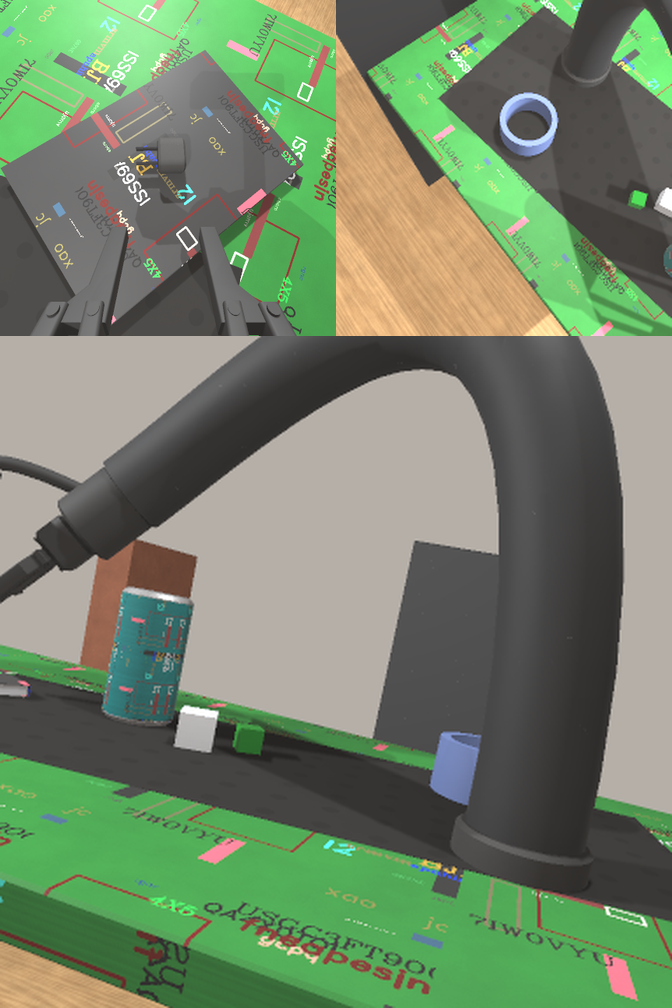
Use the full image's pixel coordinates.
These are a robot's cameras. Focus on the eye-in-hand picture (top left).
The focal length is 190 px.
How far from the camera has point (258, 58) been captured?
0.226m

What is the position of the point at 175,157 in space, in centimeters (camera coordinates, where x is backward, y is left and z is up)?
(-15.3, -0.6, 0.8)

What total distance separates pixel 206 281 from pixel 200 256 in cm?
2.0

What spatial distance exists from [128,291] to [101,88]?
19.0cm

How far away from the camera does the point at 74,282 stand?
0.146 m

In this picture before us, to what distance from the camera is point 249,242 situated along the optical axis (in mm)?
178

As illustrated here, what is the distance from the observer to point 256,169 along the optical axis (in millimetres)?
182

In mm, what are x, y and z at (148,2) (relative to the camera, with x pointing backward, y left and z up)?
(-230, 24, 198)

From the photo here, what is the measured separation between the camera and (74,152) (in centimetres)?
16.9

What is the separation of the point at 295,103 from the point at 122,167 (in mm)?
202

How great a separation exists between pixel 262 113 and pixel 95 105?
17.7 cm

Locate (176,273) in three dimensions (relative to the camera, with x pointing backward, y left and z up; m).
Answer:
(-0.166, -0.007, -0.092)

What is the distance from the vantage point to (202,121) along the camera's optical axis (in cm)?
18.8

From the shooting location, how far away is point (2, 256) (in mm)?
156

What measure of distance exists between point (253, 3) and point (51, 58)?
0.831ft

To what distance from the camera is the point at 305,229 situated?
0.609ft

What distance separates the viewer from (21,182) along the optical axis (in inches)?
6.25

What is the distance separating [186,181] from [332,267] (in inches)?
6.23
